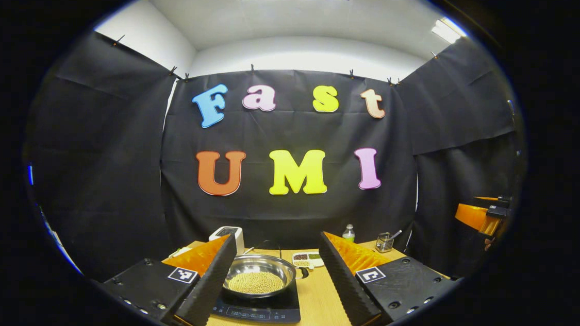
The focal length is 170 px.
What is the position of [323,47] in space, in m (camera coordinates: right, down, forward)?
(0.348, -1.273, 1.204)

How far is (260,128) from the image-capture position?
3.219 feet

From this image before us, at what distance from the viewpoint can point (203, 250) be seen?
99mm

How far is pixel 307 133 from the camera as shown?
1.003 m

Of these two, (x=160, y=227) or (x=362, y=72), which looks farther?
(x=362, y=72)

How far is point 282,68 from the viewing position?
112.0 centimetres

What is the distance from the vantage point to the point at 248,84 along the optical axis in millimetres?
1036

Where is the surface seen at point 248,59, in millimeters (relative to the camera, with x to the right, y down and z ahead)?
(-382, -1132, 1249)

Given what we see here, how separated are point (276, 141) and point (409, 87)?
1.089 m

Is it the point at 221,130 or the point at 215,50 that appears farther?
the point at 215,50

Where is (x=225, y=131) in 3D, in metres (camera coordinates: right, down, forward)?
(-0.404, -0.228, 0.955)

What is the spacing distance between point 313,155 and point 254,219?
1.786 feet

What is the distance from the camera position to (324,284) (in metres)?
0.416

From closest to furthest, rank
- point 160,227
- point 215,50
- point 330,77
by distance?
point 160,227 → point 330,77 → point 215,50

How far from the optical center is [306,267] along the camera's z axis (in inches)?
21.73

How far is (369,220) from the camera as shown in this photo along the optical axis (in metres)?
0.883

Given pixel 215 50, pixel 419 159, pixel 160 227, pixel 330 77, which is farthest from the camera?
pixel 215 50

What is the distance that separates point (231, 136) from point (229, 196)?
414 mm

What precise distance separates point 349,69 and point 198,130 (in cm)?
133.6

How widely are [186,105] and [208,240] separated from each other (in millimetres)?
1043

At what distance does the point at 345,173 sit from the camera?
945mm

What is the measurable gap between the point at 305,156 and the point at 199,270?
92.3 centimetres

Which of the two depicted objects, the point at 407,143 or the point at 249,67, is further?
the point at 249,67
